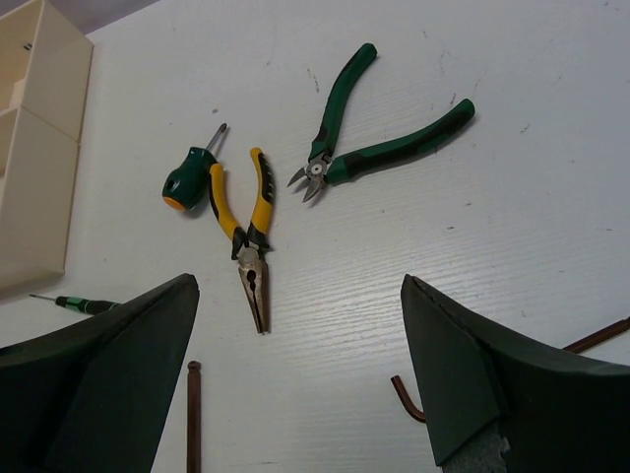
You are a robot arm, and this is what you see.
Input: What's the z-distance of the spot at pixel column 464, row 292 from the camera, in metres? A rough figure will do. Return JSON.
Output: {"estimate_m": 0.26}
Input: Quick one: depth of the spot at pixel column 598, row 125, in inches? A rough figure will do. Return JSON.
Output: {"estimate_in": 10}
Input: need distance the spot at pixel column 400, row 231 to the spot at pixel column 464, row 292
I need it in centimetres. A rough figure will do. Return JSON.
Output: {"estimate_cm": 6}
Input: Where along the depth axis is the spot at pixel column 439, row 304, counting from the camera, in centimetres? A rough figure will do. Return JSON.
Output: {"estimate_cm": 11}
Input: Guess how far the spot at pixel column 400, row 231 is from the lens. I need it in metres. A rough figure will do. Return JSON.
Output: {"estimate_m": 0.29}
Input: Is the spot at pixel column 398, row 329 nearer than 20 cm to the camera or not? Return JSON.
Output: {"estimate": false}
